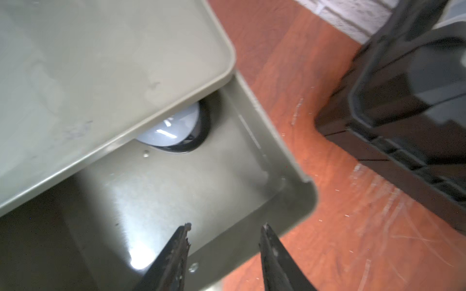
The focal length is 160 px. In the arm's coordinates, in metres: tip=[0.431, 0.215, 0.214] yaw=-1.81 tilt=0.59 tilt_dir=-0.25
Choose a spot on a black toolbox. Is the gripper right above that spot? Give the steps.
Black toolbox: at (403, 100)
Where the gripper would land: (225, 187)
Offset right in the image ~ 0.158 m
Offset up in the image ~ 0.092 m
Image right, in the arm's axes = (cos(yaw), sin(yaw)) = (cos(-1.81), sin(-1.81)) = (-0.237, -0.972)
Image up, in the arm's axes = (-sin(yaw), cos(yaw)) = (0.972, -0.237)
Move = offset right * image right + offset up * image up = 0.158 * (-0.237, -0.972) + 0.092 * (0.972, -0.237) = (0.052, -0.175) m
Target = tip + move = (0.431, 0.215) + (0.052, -0.175) = (0.483, 0.040) m
Length of the move = sqrt(0.052**2 + (-0.175)**2) = 0.183 m
Lined up (within 0.02 m)? 0.183 >= 0.02, so no
